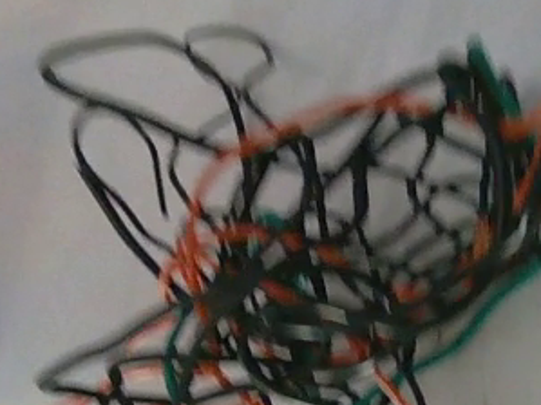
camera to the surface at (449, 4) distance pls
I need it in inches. 6.7 in
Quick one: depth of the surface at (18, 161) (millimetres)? 349 mm
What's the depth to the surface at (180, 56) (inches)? 9.9 in
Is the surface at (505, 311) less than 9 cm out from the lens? no
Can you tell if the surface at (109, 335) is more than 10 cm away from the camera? yes
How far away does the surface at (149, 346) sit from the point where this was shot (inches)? 10.6 in
